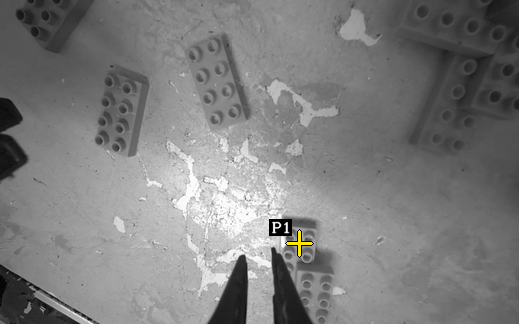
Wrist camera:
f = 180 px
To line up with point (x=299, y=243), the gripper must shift right.
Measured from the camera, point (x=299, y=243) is 16 cm away.
